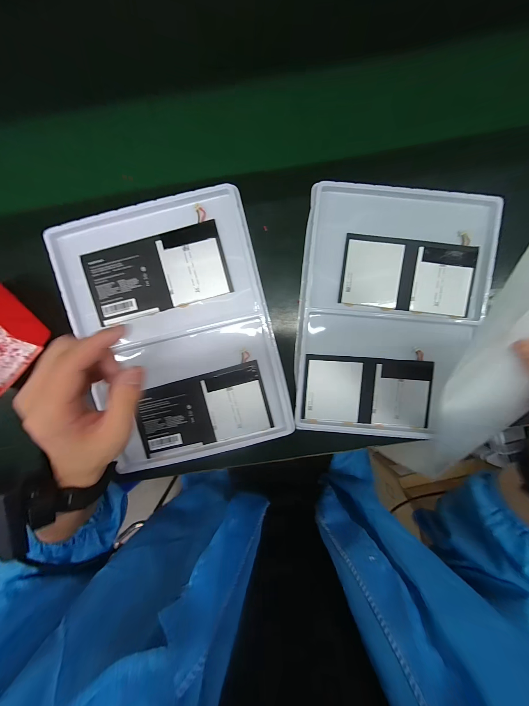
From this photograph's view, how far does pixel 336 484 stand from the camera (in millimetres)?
347

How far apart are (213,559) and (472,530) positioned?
0.295 meters

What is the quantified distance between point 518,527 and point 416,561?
12.1 centimetres

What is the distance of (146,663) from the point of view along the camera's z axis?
0.150 metres

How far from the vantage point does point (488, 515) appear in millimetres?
266

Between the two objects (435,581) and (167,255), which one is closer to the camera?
(435,581)

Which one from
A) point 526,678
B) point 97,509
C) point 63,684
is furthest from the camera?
point 97,509

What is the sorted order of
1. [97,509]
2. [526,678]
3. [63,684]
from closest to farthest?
[63,684] → [526,678] → [97,509]

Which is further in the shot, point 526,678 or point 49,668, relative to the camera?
point 526,678

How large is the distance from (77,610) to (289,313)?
1.122 ft

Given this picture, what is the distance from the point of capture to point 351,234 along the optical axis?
322 millimetres

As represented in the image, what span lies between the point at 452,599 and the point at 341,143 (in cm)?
48.0

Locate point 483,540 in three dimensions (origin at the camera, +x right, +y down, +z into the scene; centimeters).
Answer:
(24.4, 20.8, 27.2)

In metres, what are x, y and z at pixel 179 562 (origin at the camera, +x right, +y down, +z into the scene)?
(-0.085, 0.209, 0.243)

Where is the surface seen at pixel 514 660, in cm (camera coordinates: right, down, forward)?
(19.1, 23.5, 18.7)

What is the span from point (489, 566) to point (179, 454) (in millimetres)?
374

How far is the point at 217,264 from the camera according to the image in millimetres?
307

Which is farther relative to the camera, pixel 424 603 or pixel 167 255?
pixel 167 255

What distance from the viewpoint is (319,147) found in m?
0.315

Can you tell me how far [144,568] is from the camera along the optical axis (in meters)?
0.231

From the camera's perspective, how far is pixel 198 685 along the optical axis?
5.73 inches

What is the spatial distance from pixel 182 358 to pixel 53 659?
0.821 ft

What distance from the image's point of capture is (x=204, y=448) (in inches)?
12.87
